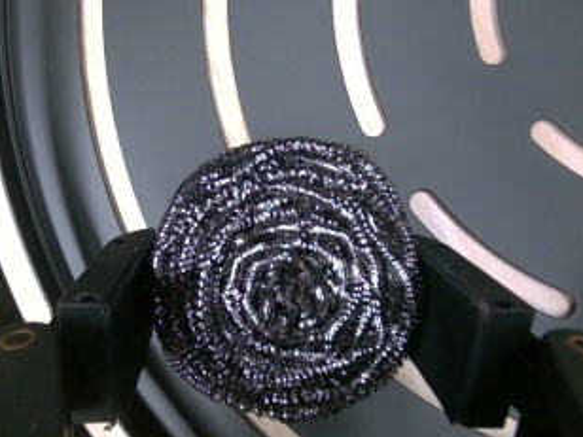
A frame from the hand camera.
Let me know whether the round steel-wool scourer @ x=286, y=267 exceeds 30 mm in width.
Yes.

How far away from the viewer does the round steel-wool scourer @ x=286, y=267 sit? Reply in plain English.
The depth is 68 mm.

